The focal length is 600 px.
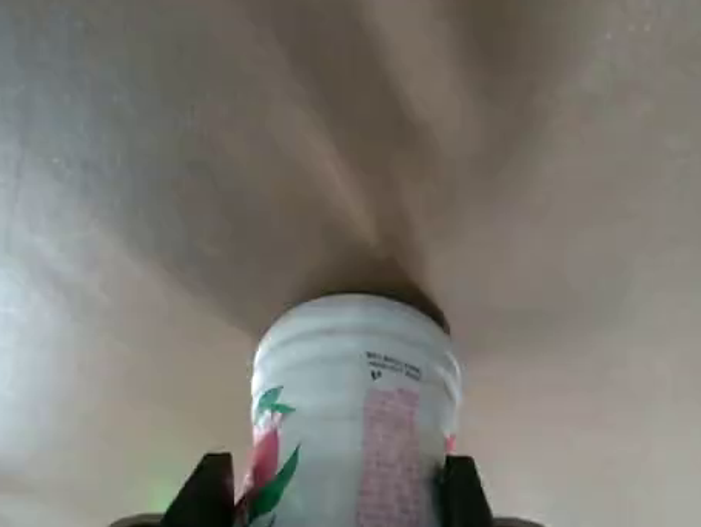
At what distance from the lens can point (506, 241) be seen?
0.154m

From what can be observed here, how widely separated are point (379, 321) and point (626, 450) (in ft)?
0.494

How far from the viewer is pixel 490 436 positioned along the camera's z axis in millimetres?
248

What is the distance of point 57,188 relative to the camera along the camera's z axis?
0.519ft

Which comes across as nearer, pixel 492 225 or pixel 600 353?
pixel 492 225

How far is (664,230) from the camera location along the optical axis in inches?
5.70

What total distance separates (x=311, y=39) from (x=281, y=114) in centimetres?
2.0

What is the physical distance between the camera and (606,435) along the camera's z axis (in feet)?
0.776

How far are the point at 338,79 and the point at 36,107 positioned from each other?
7.0 centimetres

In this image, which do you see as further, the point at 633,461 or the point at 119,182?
the point at 633,461

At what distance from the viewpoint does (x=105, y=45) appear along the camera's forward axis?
0.405ft

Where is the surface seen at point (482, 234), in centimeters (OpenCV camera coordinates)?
(3.4, -0.7, 15.3)

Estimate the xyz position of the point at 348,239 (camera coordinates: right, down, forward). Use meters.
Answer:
(0.000, -0.006, 0.161)

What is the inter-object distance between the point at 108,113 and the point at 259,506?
9.6cm

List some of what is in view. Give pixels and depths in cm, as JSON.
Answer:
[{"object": "red-and-green label", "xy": [365, 480], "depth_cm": 13.3}]

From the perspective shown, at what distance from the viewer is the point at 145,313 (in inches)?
7.91

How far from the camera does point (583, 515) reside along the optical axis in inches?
12.45
